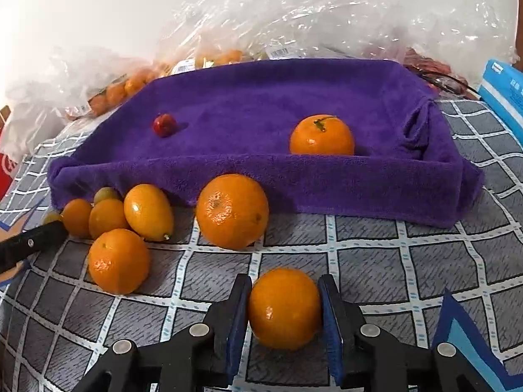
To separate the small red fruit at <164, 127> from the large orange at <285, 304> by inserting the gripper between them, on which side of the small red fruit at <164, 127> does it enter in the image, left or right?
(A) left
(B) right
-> B
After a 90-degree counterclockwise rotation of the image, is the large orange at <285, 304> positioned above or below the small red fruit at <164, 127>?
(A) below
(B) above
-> B
